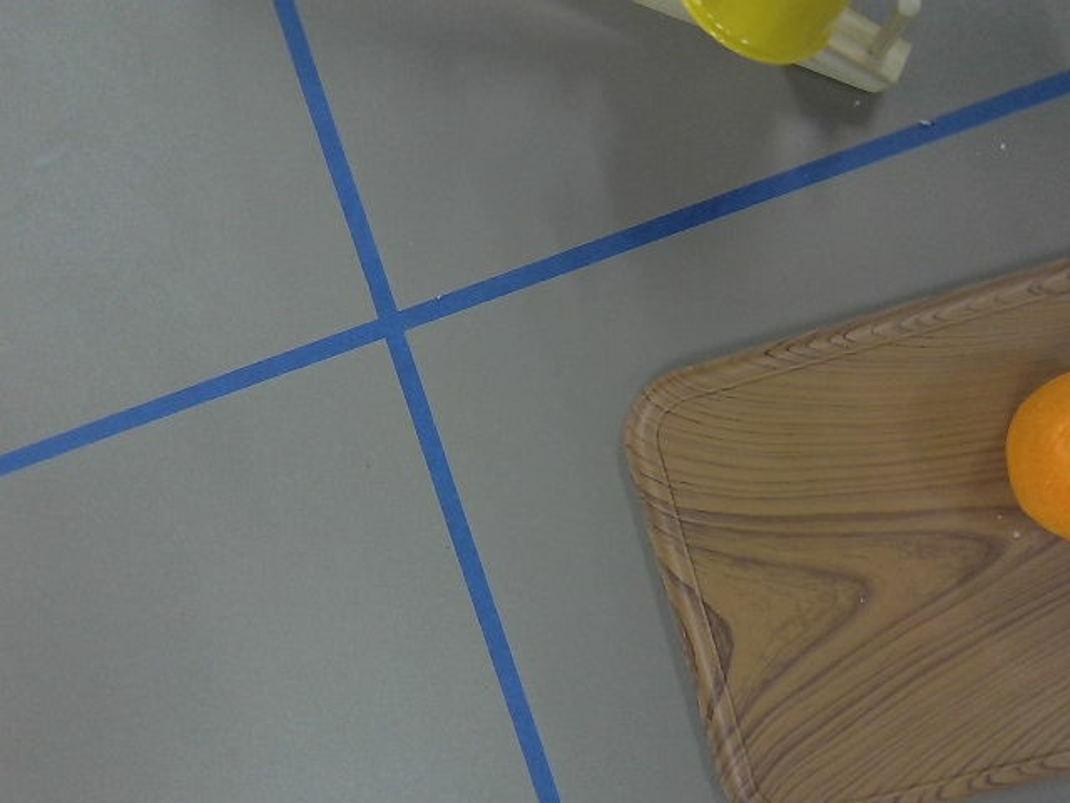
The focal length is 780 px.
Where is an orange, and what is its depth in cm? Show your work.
Pixel: (1039, 435)
Edges: (1038, 390), (1038, 521)
Span in the image = 521 - 390 = 131 px
True span: about 5.3 cm
Distance from the camera = focal length * true span / span in the image = 780 * 5.3 / 131 = 31.6 cm
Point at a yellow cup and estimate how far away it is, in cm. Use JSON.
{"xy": [778, 32], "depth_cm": 29.6}
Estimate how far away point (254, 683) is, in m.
0.390
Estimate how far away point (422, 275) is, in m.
0.381
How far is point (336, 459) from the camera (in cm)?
38.5
